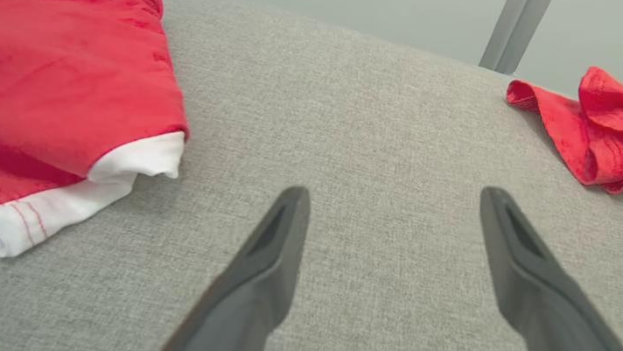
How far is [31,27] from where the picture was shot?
0.238m

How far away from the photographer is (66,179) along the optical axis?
20.6cm

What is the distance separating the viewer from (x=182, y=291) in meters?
0.184

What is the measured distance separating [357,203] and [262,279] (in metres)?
0.153

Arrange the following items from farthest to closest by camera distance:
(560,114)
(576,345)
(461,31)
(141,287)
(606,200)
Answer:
(461,31), (560,114), (606,200), (141,287), (576,345)

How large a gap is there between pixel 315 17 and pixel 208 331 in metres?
0.727

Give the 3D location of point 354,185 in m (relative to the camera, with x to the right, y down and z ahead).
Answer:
(0.025, 0.005, 0.239)

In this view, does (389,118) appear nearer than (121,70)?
No

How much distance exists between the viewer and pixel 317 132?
0.270 metres

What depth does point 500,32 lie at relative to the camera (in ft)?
2.257

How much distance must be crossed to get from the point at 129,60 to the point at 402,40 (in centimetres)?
56.9

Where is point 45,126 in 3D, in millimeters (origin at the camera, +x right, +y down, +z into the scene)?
(-110, -21, 196)

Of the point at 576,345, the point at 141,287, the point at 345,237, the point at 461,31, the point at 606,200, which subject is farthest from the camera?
the point at 461,31

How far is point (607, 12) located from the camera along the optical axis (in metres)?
0.634

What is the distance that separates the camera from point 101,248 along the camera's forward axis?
19.4 centimetres

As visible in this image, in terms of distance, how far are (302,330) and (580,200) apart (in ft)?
0.668

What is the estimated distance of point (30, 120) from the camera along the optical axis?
19.9cm

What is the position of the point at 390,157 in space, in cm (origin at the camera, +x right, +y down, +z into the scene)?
(4.9, -1.2, 26.1)

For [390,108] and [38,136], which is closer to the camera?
[38,136]

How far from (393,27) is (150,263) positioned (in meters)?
0.638

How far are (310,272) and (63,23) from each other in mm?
195

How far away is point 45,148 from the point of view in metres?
0.193
